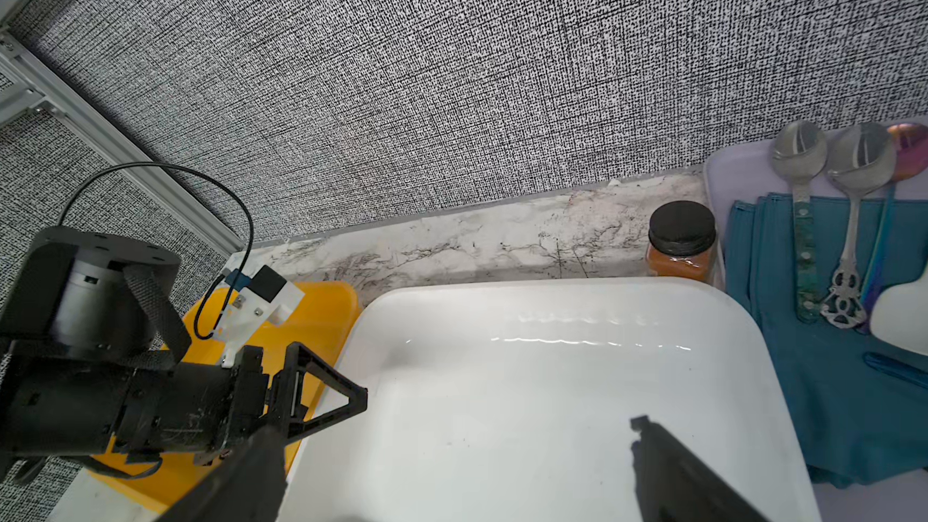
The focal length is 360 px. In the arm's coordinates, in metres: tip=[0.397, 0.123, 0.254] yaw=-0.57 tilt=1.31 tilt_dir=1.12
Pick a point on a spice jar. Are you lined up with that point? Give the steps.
Spice jar: at (682, 229)
Where the gripper would land if it went straight down: below the image
Offset right in the image ≈ 0.124 m
Offset up in the image ≈ 0.170 m
Image right, in the arm's axes = (cos(yaw), sin(yaw)) = (cos(-0.57), sin(-0.57)) = (0.842, -0.540)
Image up, in the arm's axes = (-sin(yaw), cos(yaw)) = (0.540, 0.842)
Move = offset right * image right + offset up * image up = 0.124 * (0.842, -0.540) + 0.170 * (0.540, 0.842) = (0.196, 0.076) m
Goal = tip + move = (0.397, 0.123) + (0.196, 0.076) = (0.593, 0.199) m
Length of the move = sqrt(0.196^2 + 0.076^2) = 0.210 m
Lined up (within 0.02 m)? 0.210 >= 0.02, so no
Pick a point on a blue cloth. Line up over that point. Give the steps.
Blue cloth: at (876, 428)
Where the gripper would land if it went straight down: below the image
Offset right in the image ≈ 0.184 m
Offset up in the image ≈ 0.056 m
Image right, in the arm's axes = (cos(yaw), sin(yaw)) = (cos(-0.57), sin(-0.57)) = (0.842, -0.540)
Image up, in the arm's axes = (-sin(yaw), cos(yaw)) = (0.540, 0.842)
Move = offset right * image right + offset up * image up = 0.184 * (0.842, -0.540) + 0.056 * (0.540, 0.842) = (0.185, -0.052) m
Goal = tip + move = (0.397, 0.123) + (0.185, -0.052) = (0.582, 0.071) m
Length of the move = sqrt(0.185^2 + (-0.052)^2) = 0.192 m
Lined up before moving (within 0.02 m)? 0.192 >= 0.02, so no
